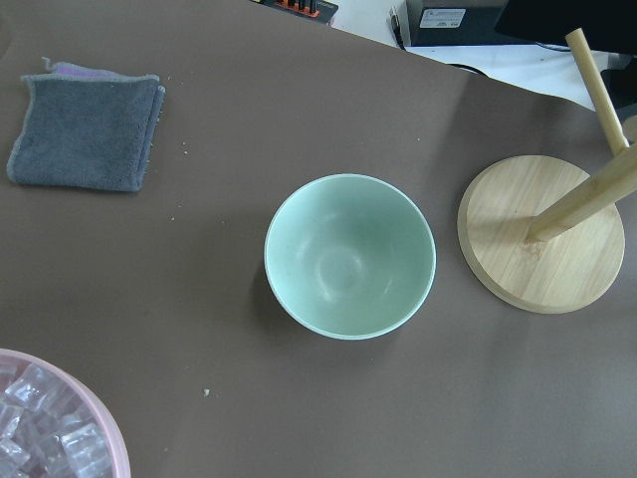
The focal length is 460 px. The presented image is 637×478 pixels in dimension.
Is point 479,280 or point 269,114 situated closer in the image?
point 479,280

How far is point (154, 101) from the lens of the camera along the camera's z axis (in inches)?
17.97

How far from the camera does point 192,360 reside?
1.281 ft

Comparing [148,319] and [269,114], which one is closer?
[148,319]

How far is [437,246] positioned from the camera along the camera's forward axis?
1.394 ft

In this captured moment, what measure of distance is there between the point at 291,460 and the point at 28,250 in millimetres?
297

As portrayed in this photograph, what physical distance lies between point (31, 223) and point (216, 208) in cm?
17.0

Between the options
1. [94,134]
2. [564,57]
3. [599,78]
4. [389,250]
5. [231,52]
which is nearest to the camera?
[599,78]

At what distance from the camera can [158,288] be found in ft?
1.339

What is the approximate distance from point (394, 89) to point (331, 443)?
0.342m

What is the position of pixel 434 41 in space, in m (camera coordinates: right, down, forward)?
(0.150, -0.256, 0.599)

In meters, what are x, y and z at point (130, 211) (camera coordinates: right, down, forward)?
(-0.176, -0.024, 0.429)

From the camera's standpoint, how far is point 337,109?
18.36 inches

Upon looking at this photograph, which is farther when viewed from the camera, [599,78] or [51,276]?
[51,276]

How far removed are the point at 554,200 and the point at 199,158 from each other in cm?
33.7

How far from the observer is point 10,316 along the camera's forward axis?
1.308 ft

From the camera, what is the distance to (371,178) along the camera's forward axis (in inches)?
14.93

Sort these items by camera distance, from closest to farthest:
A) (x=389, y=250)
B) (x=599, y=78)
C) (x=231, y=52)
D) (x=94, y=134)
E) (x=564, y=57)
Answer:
1. (x=599, y=78)
2. (x=389, y=250)
3. (x=94, y=134)
4. (x=231, y=52)
5. (x=564, y=57)

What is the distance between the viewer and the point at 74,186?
17.14 inches

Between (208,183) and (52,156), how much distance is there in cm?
14.7

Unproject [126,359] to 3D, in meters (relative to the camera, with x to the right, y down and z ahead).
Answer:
(-0.163, 0.104, 0.389)

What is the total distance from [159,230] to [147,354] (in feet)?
0.363

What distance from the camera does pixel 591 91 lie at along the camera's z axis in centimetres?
29.9
